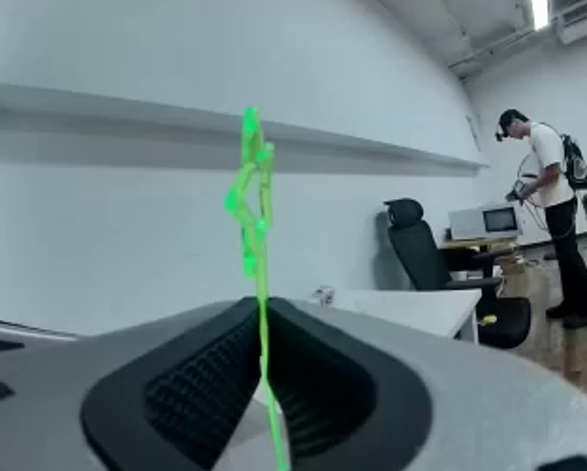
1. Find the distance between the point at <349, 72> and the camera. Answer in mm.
That's 1486 millimetres.
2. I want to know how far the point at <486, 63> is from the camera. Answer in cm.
It's 381.4 centimetres away.
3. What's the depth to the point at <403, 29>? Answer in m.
Approximately 2.619 metres.
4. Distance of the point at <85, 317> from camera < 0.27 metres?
no
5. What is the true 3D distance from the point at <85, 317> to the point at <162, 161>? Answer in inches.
My estimate is 20.9 inches.
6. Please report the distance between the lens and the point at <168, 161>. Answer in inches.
That's 34.3 inches.
